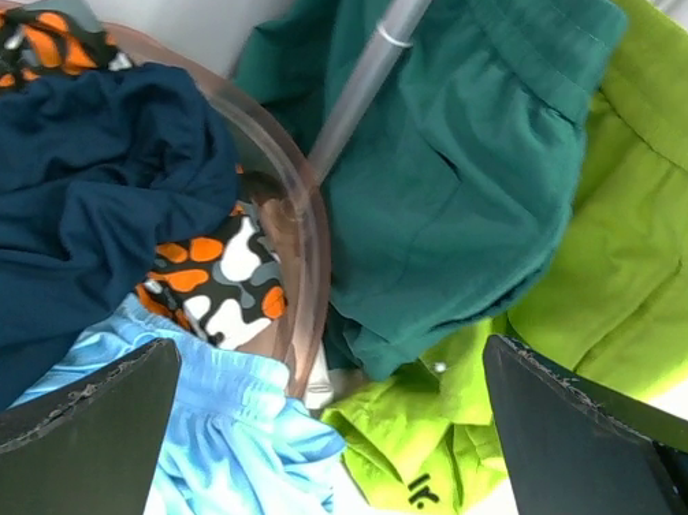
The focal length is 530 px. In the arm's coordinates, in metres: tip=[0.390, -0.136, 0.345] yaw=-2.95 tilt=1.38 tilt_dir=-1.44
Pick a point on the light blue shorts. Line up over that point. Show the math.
Light blue shorts: at (237, 433)
Going straight down, the gripper lands at: (234, 450)
Error right in the image ~ 0.001 m
Error up in the image ~ 0.010 m
Image right, in the arm's axes = (cos(yaw), sin(yaw)) = (cos(-2.95), sin(-2.95)) = (-0.982, -0.190)
Image up, in the arm's axes = (-sin(yaw), cos(yaw)) = (0.190, -0.982)
Move = error right * image right + error up * image up = 0.001 * (-0.982, -0.190) + 0.010 * (0.190, -0.982) = (0.001, -0.010) m
Target = tip + move = (0.390, -0.136) + (0.001, -0.010) = (0.391, -0.146) m
Distance to move = sqrt(0.001**2 + (-0.010)**2) = 0.010 m
Already lined up (within 0.02 m)? 0.010 < 0.02, so yes
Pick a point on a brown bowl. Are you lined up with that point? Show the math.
Brown bowl: at (305, 242)
Going straight down, the gripper lands at: (234, 450)
Error right in the image ~ 0.050 m
Error up in the image ~ 0.174 m
Image right, in the arm's axes = (cos(yaw), sin(yaw)) = (cos(-2.95), sin(-2.95)) = (-0.982, -0.190)
Image up, in the arm's axes = (-sin(yaw), cos(yaw)) = (0.190, -0.982)
Move = error right * image right + error up * image up = 0.050 * (-0.982, -0.190) + 0.174 * (0.190, -0.982) = (-0.016, -0.180) m
Target = tip + move = (0.390, -0.136) + (-0.016, -0.180) = (0.374, -0.316) m
Distance to move = sqrt((-0.016)**2 + (-0.180)**2) = 0.181 m
Lined up (within 0.02 m)? 0.181 >= 0.02, so no
